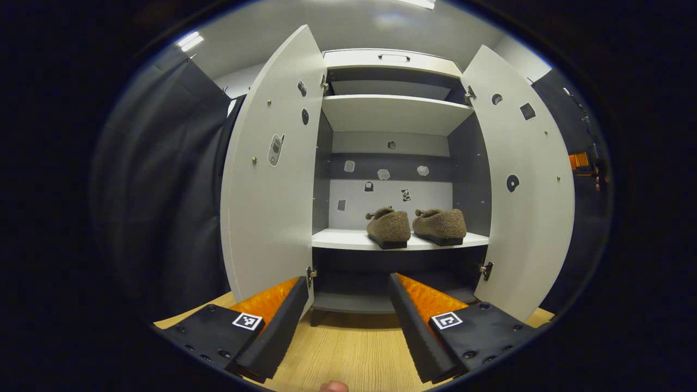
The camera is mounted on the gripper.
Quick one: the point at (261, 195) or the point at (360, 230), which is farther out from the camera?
the point at (360, 230)
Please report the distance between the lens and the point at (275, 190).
approximately 24.2 centimetres
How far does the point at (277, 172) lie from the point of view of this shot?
approximately 24.6 centimetres
